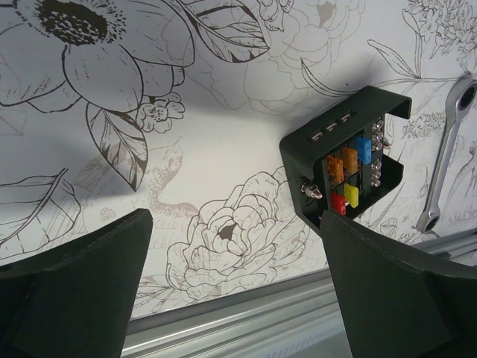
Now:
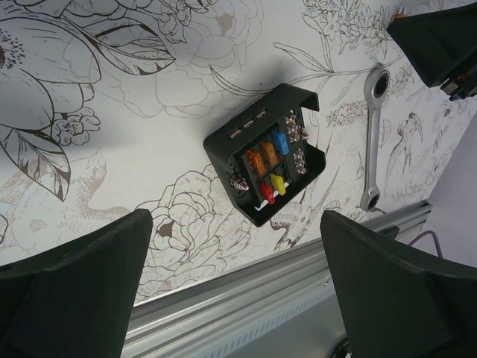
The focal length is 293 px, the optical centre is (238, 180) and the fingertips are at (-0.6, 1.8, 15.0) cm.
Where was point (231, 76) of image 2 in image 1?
[320, 73]
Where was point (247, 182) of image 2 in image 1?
[320, 190]
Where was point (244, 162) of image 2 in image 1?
[323, 168]
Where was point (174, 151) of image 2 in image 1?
[250, 148]
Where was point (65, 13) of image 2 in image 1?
out of view
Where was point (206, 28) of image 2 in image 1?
[306, 17]
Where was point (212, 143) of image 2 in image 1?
[290, 144]
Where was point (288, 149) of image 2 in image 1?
[371, 158]
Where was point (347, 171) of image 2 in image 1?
[411, 187]
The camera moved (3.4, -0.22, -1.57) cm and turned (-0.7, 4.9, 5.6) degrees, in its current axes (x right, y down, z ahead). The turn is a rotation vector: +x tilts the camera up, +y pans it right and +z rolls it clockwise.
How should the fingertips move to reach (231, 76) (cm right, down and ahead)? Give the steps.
Match in image 1: (320, 73)
Lens distortion: small
Without the rotation = (320, 73) rotated by (0.7, -4.9, -5.6) degrees = (283, 65)
Disparity in x = 283 - 231 = 52 px
Pixels from centre = 283 - 238 = 45 px
Depth = (focal length × move right - pixels from centre × move ahead) / disparity = (293 × 3.4 - 45 × (-1.57)) / 52 = (996.2 - (-70.65)) / 52 = 1066.85 / 52 = 20.5 cm
Right of the camera = (x - centre x) × depth / focal length = (231 - 238) × 20.5 / 293 = -0.5 cm
Down from the camera = (y - centre y) × depth / focal length = (76 - 180) × 20.5 / 293 = -7.3 cm
Offset = (right, down, depth) - fingertips = (-0.5, -7.3, 20.5) - (-0.6, 1.8, 15.0) = (0.1, -9.1, 5.5) cm
Between the fingers? no
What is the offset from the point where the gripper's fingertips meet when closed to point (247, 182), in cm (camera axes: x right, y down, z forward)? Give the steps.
Match in image 1: (320, 190)
Lens distortion: small
Without the rotation = (320, 190) rotated by (0.7, -4.9, -5.6) degrees = (294, 180)
Disparity in x = 294 - 247 = 47 px
Pixels from centre = 294 - 238 = 56 px
Depth = (focal length × move right - pixels from centre × move ahead) / disparity = (293 × 3.4 - 56 × (-1.57)) / 47 = (996.2 - (-87.92)) / 47 = 1084.12 / 47 = 23.1 cm
Right of the camera = (x - centre x) × depth / focal length = (247 - 238) × 23.1 / 293 = 0.7 cm
Down from the camera = (y - centre y) × depth / focal length = (182 - 180) × 23.1 / 293 = 0.2 cm
Offset = (right, down, depth) - fingertips = (0.7, 0.2, 23.1) - (-0.6, 1.8, 15.0) = (1.3, -1.6, 8.1) cm
Between the fingers? no
